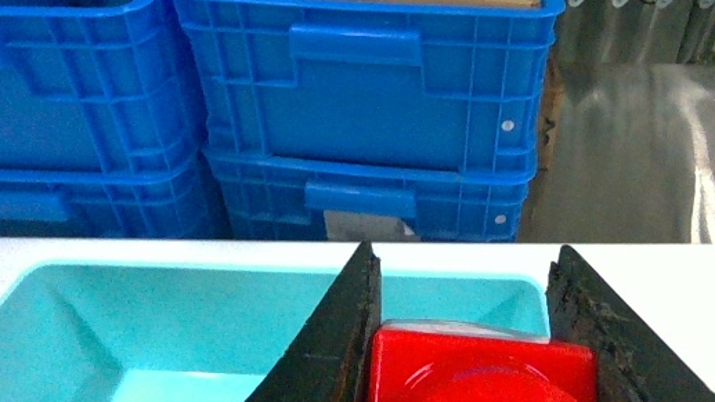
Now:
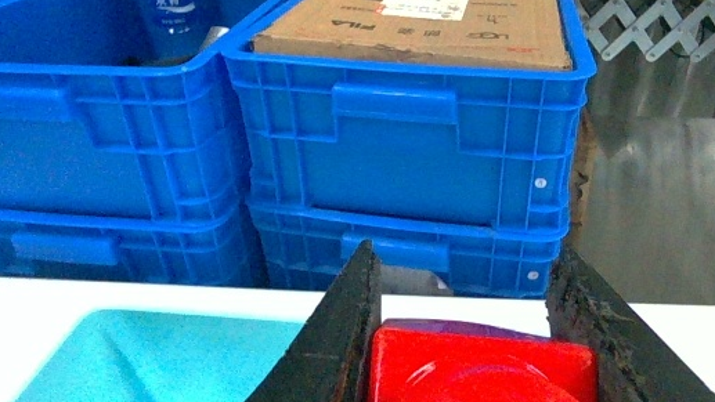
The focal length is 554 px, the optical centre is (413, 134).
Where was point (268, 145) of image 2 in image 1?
[224, 92]
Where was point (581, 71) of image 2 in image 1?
[549, 8]
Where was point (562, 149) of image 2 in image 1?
[529, 91]
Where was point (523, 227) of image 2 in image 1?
[490, 171]
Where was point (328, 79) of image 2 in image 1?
[285, 20]
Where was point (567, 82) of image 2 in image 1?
[535, 19]
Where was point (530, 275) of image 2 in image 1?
[497, 219]
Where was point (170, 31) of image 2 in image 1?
out of view
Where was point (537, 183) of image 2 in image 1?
[504, 125]
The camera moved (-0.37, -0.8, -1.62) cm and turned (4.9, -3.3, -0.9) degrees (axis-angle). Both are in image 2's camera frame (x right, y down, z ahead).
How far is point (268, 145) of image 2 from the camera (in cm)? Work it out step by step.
Same point in image 1: (224, 92)
Lens distortion: small
Without the rotation = (224, 92) rotated by (-4.9, 3.3, 0.9) degrees = (260, 137)
Disparity in x = 260 - 268 = -8 px, too small to triangulate
Depth by eye: about 51.4 cm
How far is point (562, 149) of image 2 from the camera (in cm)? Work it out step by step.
Same point in image 1: (529, 91)
Lens distortion: small
Without the rotation = (529, 91) rotated by (-4.9, 3.3, 0.9) degrees = (563, 140)
Disparity in y = 140 - 149 = -9 px, too small to triangulate
Depth by eye: about 47.6 cm
